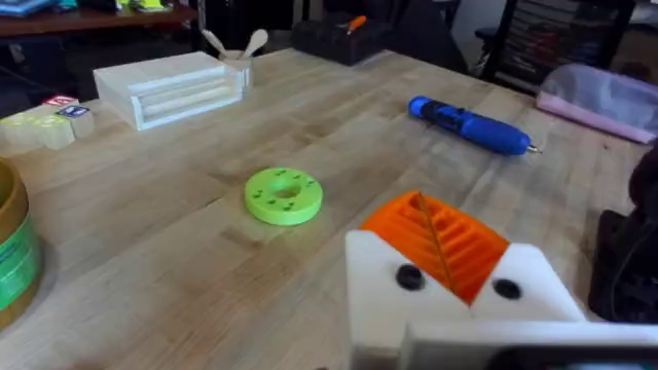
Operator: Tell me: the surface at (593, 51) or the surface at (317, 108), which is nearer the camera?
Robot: The surface at (317, 108).
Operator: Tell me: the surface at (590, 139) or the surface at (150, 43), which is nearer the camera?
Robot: The surface at (590, 139).
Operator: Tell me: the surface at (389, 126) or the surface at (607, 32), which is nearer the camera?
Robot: The surface at (389, 126).
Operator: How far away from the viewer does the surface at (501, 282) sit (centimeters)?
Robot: 10.9 centimetres.
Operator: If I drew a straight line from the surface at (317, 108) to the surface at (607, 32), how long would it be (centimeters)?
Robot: 142.2 centimetres.
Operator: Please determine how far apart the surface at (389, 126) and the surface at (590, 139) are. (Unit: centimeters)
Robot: 39.8 centimetres.
